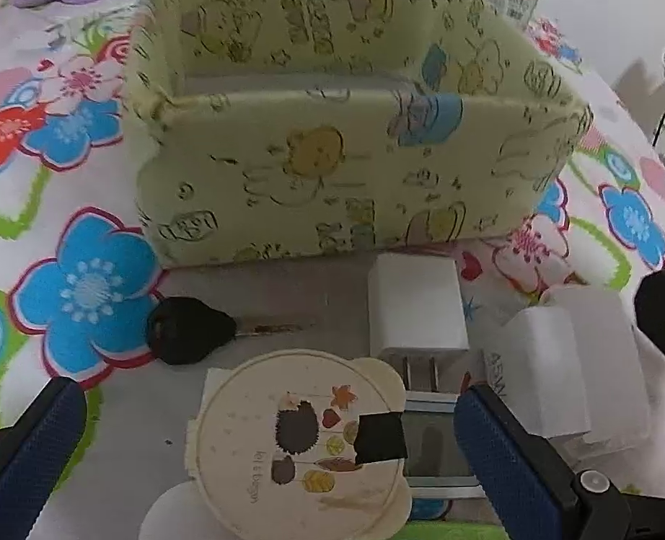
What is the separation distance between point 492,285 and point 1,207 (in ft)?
0.931

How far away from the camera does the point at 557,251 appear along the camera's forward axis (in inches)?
10.19

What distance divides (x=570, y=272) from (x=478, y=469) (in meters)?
0.195

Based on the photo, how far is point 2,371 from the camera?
0.521 feet

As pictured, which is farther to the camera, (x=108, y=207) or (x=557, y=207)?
(x=557, y=207)

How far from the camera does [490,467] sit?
0.311 ft

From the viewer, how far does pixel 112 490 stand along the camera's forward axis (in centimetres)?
14.7

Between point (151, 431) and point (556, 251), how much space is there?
9.82 inches

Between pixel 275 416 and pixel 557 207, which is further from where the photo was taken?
pixel 557 207

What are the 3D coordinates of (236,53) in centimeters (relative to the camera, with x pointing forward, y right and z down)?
(25.7, -5.8, -14.0)

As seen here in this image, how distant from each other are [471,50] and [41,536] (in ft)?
1.110

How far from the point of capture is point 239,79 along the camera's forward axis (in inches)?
10.44

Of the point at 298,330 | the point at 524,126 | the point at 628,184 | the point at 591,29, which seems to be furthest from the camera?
the point at 591,29

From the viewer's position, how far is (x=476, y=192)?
195 mm

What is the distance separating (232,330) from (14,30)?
38.2 centimetres

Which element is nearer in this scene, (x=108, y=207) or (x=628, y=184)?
(x=108, y=207)

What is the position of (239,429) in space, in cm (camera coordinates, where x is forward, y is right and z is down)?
(14.6, -3.1, 5.6)

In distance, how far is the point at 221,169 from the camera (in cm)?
14.8

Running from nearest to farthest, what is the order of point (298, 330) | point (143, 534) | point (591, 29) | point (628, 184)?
point (143, 534)
point (298, 330)
point (628, 184)
point (591, 29)

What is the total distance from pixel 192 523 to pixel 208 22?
0.870 feet

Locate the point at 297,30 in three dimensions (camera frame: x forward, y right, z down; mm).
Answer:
(254, -18, -153)

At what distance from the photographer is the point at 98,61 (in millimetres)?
284

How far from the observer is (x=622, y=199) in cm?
30.7
